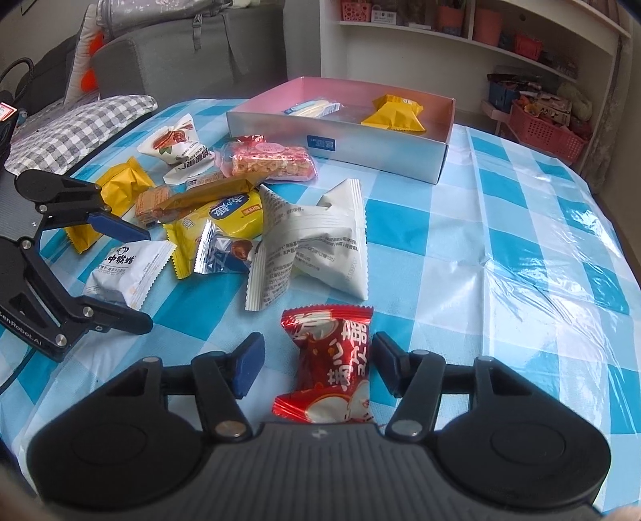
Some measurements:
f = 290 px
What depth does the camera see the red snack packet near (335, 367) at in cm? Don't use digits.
twelve centimetres
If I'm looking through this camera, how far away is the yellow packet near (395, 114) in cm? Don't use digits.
thirty centimetres
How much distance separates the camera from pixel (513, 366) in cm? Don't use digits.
fifteen centimetres
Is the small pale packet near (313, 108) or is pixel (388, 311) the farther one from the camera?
the small pale packet near (313, 108)
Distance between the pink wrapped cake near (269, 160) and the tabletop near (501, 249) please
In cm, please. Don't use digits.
twenty-one centimetres
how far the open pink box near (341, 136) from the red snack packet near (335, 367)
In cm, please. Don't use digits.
twenty-three centimetres
